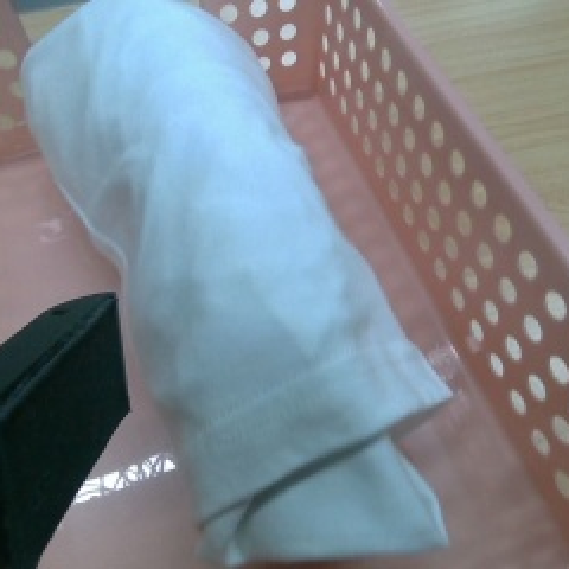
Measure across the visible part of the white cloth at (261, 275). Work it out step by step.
True size ≈ 6.9 cm
Opposite edges: (134, 328), (346, 240)
Size in pixels = √((346 - 134)² + (328 - 240)²) = 230 px
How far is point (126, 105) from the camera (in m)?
0.18
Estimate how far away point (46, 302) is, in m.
0.23
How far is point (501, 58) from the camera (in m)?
0.32
